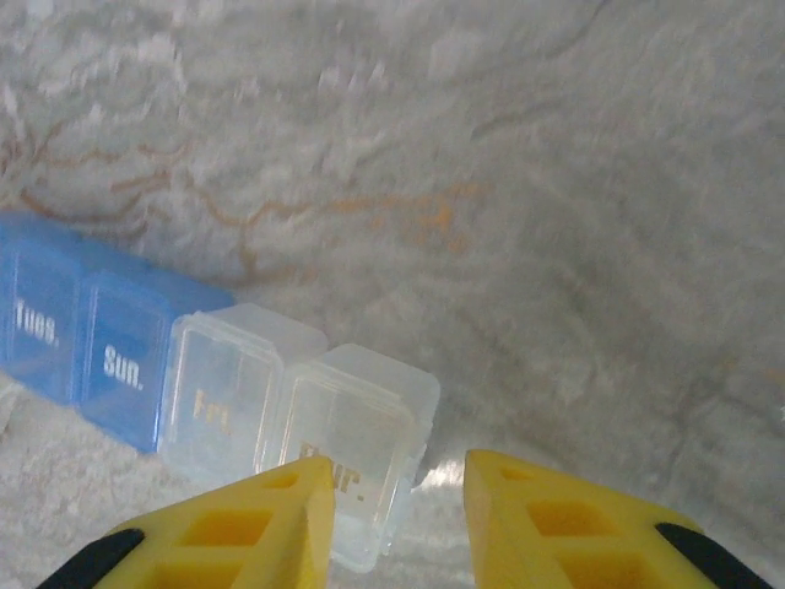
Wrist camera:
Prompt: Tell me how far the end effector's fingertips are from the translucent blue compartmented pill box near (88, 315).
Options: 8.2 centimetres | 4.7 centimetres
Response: 8.2 centimetres

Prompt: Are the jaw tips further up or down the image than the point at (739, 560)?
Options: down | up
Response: up

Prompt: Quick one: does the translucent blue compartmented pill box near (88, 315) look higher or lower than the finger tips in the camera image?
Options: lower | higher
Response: higher

